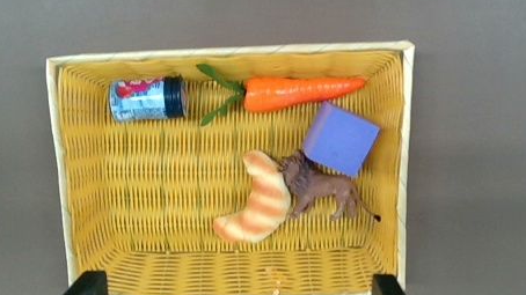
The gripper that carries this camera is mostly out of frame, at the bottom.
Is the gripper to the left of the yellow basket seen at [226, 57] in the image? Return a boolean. False
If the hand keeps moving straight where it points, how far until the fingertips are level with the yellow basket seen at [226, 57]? 32.4 cm
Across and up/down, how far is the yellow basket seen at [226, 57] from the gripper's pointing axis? 3.6 cm to the left and 9.0 cm up
